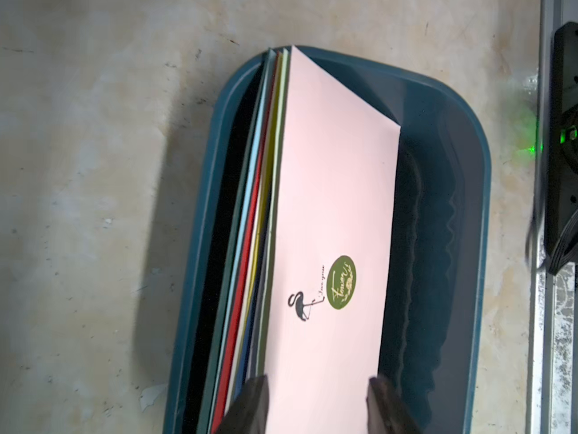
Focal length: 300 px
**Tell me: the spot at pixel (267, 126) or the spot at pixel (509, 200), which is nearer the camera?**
spot at pixel (267, 126)

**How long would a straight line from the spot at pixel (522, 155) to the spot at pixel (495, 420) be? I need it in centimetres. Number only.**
21.3

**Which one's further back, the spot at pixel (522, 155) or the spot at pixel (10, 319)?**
spot at pixel (522, 155)

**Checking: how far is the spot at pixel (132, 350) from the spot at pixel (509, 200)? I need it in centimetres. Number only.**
31.5

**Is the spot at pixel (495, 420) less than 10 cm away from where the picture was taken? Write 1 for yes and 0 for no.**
0

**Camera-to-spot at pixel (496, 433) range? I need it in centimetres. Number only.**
22.4

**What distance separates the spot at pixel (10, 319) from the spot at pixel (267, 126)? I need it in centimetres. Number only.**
20.7

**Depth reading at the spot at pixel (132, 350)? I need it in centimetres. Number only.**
21.4

